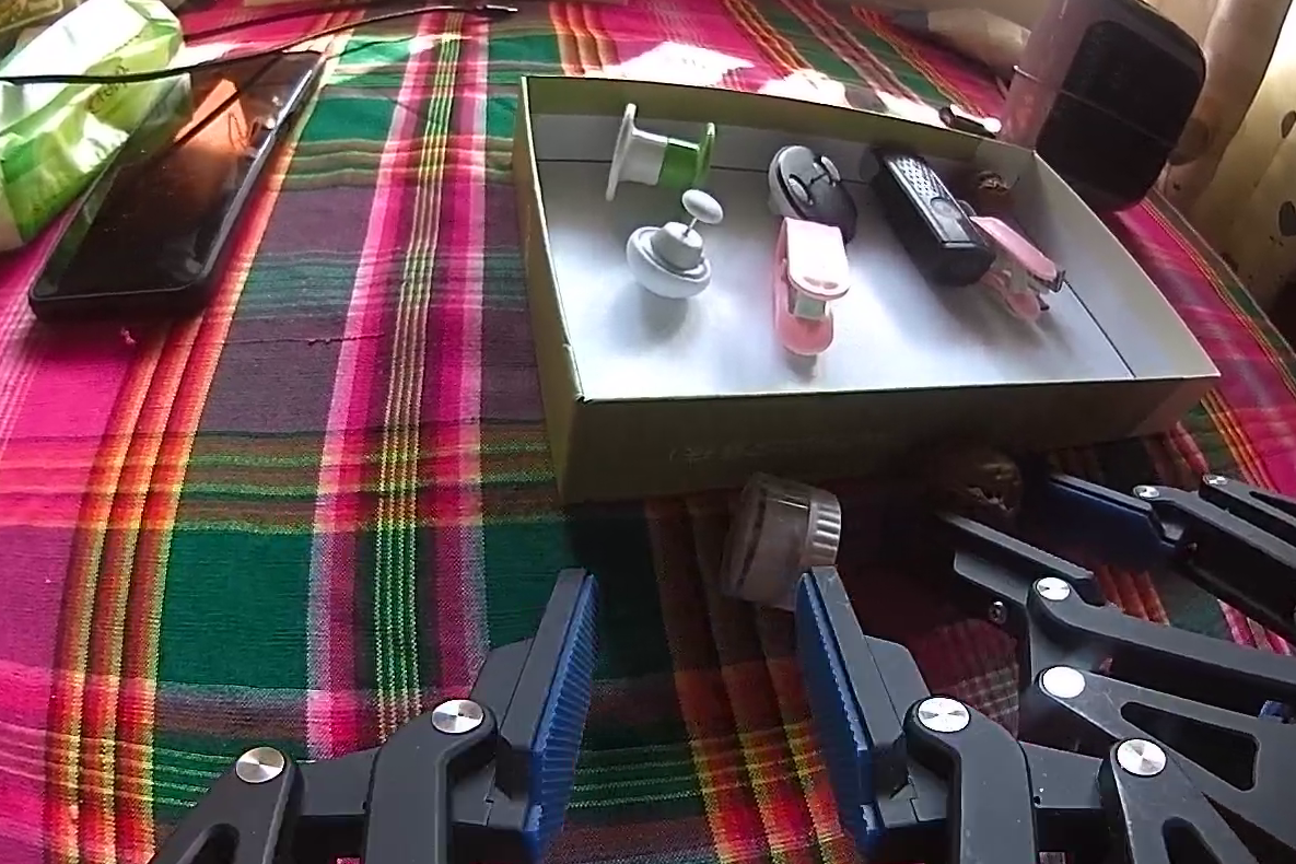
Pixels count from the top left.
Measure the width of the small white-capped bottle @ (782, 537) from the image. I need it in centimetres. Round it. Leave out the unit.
2
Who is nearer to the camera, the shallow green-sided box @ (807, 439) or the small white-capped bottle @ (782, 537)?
small white-capped bottle
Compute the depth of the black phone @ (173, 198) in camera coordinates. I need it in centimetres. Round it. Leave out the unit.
17
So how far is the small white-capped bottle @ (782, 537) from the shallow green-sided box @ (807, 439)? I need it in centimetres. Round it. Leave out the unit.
3
